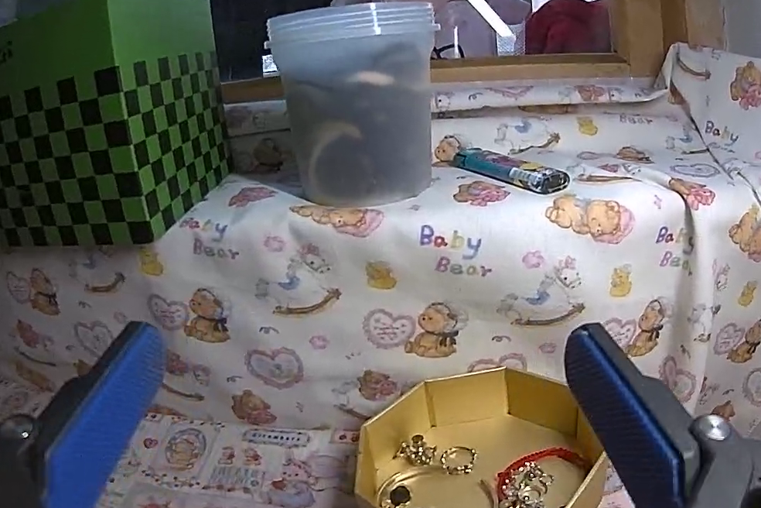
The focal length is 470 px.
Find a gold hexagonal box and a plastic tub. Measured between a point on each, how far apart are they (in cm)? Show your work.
Gold hexagonal box: pixel (509, 415), depth ≈ 26.1 cm
Plastic tub: pixel (354, 65), depth ≈ 23.0 cm
Offset in the image plane ≈ 22.3 cm
Depth offset = 26.1 - 23.0 = 3.1 cm
Total distance = √(offset in the image plane² + depth offset²) = √(22.3² + 3.1²) = 22.5 cm
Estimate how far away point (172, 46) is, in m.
0.25
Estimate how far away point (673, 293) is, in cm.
23.1
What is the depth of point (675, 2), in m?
0.30
